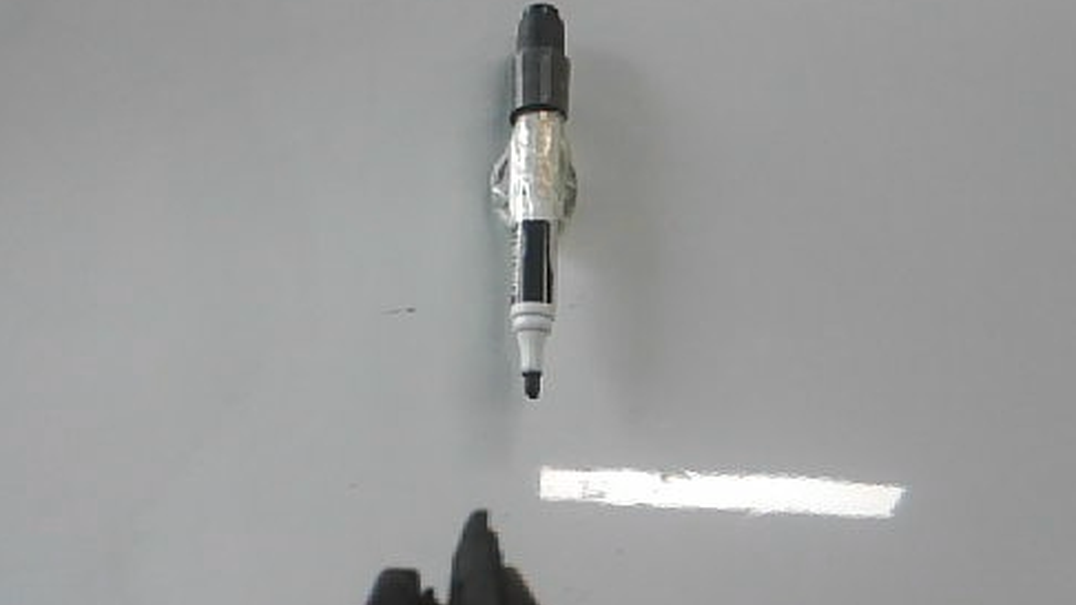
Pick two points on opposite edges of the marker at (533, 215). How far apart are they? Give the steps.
Physical size ≈ 13.5 cm
Edge pixels: (533, 5), (533, 397)
Size in pixels = 397 − 5 = 392 px
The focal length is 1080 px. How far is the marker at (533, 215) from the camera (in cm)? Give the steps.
Depth = focal length × physical size / size in pixels = 1080 × 13.5 / 392 = 37.2 cm
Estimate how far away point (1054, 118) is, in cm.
38.7
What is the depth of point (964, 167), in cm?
38.4
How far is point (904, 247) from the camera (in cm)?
37.9
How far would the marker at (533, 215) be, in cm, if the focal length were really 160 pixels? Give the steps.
Depth = focal length × physical size / size in pixels = 160 × 13.5 / 392 = 5.5 cm
